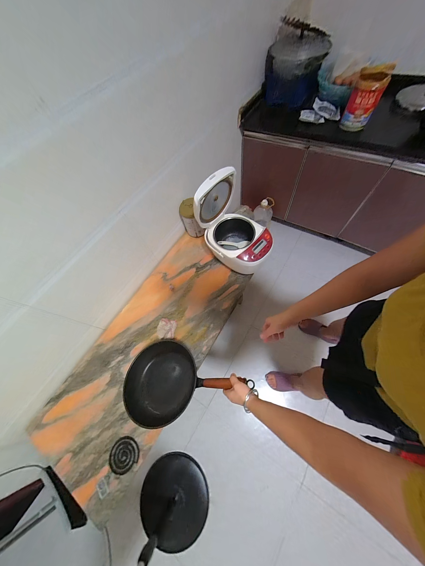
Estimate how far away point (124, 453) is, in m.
0.69
